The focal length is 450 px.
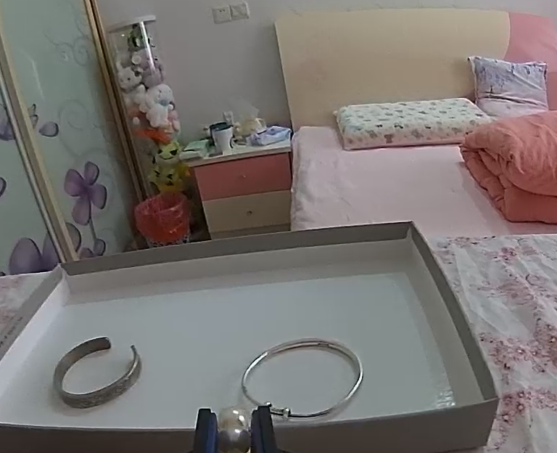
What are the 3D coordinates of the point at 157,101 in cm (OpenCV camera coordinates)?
(-55.8, -61.4, 203.9)

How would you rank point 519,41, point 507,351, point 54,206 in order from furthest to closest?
1. point 519,41
2. point 54,206
3. point 507,351

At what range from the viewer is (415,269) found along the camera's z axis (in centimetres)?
34.0

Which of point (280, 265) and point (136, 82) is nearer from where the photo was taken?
point (280, 265)

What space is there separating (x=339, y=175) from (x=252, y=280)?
1.197 metres

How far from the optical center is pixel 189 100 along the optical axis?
7.279ft

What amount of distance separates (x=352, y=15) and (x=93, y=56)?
49.53 inches

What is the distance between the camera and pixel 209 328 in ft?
1.035

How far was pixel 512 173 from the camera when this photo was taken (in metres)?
1.023

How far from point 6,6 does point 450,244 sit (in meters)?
1.735

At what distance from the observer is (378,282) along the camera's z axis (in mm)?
341

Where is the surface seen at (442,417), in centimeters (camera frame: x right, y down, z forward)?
(7.6, 8.2, 17.8)

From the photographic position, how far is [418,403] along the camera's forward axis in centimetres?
22.3

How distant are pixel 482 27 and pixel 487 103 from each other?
42.2 centimetres

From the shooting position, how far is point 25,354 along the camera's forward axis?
30.9cm

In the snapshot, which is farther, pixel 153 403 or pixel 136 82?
pixel 136 82

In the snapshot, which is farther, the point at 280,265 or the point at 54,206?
the point at 54,206

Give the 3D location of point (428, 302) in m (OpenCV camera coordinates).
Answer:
(0.106, 0.050, 0.300)

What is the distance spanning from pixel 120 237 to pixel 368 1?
1.688m

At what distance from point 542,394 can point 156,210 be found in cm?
199.9

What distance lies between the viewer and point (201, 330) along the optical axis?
315 millimetres

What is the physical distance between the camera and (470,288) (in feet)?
1.052

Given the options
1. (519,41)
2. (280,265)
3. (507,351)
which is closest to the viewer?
(507,351)
